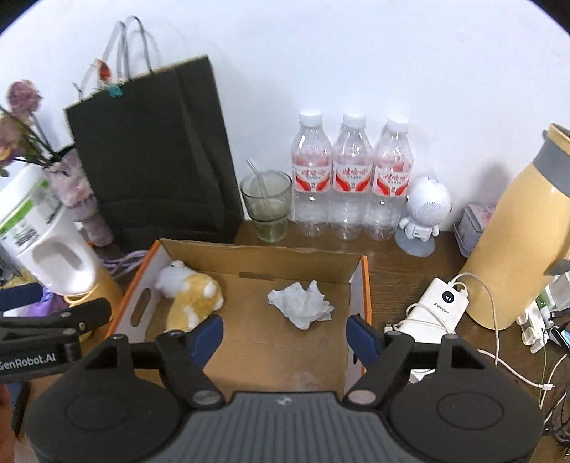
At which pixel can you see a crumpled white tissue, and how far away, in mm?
(301,302), 362 mm

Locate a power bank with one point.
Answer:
(438, 302)

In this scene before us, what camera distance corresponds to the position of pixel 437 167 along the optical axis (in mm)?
382

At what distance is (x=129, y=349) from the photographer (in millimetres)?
73

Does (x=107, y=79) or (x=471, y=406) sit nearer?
(x=471, y=406)

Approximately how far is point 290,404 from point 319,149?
36.8cm

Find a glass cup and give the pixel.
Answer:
(267, 206)

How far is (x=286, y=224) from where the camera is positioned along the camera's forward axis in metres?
0.472

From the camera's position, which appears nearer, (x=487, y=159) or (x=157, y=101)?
(x=157, y=101)

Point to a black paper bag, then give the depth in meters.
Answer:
[153,150], 0.316 meters

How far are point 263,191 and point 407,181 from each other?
24.1 cm

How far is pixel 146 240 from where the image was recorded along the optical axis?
45.5 centimetres

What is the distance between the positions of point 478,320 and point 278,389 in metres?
0.319

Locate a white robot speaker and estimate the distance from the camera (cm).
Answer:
(424,214), 38.3 cm

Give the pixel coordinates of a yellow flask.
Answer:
[516, 232]

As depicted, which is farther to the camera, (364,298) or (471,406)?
(364,298)

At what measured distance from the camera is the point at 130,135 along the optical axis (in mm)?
301

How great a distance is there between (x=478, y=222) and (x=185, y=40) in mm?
570

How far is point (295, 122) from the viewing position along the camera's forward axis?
37.3cm

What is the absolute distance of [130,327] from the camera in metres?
0.331

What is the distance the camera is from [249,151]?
0.425 m

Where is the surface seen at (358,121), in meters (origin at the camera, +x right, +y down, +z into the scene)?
(0.102, -0.189, 0.327)

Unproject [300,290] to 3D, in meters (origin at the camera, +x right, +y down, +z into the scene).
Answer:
(0.021, 0.047, 0.369)
